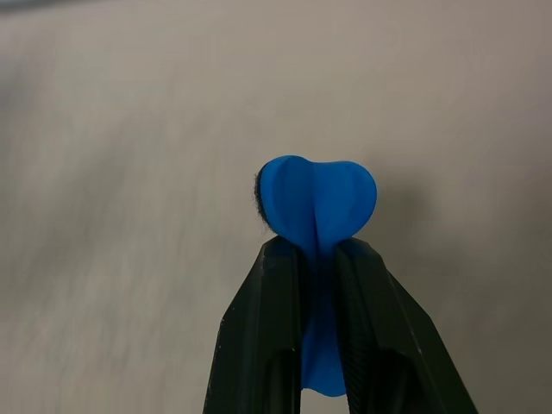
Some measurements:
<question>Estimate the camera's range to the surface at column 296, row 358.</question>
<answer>6.0 centimetres</answer>
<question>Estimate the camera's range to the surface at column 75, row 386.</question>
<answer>14.9 centimetres</answer>
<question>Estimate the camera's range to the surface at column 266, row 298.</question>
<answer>6.8 centimetres</answer>
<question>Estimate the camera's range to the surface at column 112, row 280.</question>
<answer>16.3 centimetres</answer>
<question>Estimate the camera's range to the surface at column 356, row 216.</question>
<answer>9.1 centimetres</answer>
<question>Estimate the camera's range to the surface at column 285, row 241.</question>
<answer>9.1 centimetres</answer>
